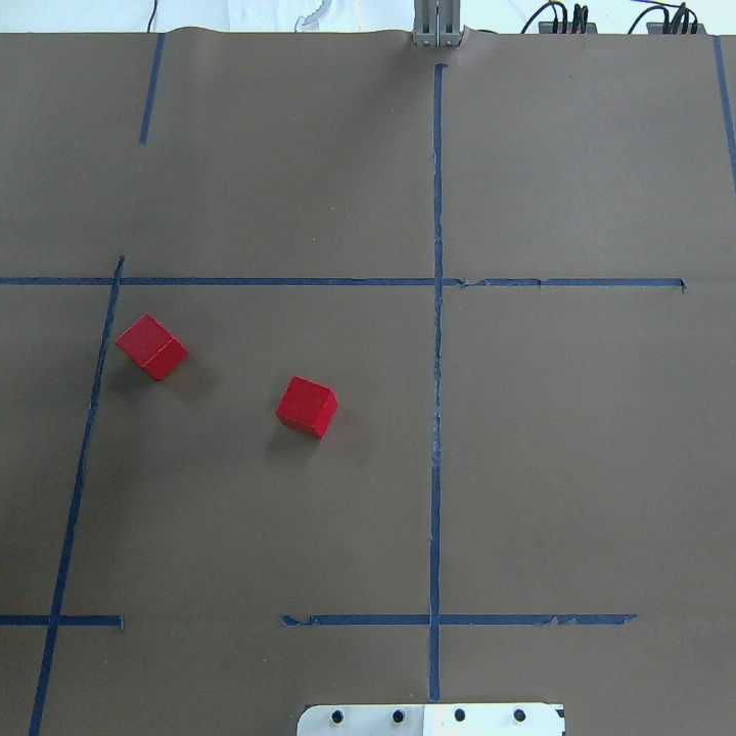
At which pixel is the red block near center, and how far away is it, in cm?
(307, 406), 78.6 cm
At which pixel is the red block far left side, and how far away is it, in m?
(159, 353), 0.816 m
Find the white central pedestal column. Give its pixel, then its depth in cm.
(345, 719), 71.1 cm
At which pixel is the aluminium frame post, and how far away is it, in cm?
(435, 24), 99.3 cm
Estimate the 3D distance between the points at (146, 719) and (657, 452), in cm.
61.0
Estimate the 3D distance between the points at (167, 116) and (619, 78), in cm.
63.3
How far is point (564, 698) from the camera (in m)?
0.73
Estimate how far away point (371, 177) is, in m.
0.95
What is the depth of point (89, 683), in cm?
73.2
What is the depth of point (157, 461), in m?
0.82
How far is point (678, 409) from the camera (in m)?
0.84
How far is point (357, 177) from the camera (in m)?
0.95
